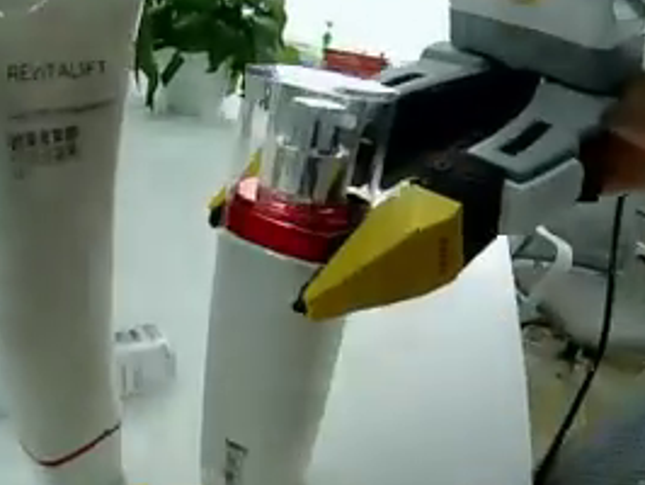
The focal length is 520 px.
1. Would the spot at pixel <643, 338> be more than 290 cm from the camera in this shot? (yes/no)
no
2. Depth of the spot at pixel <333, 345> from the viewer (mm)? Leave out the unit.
163
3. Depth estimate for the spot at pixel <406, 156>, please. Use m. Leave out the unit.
0.201
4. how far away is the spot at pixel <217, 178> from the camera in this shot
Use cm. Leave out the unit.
60.4
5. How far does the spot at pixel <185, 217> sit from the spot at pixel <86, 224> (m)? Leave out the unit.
0.339
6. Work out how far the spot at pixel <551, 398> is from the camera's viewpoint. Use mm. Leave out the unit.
1492
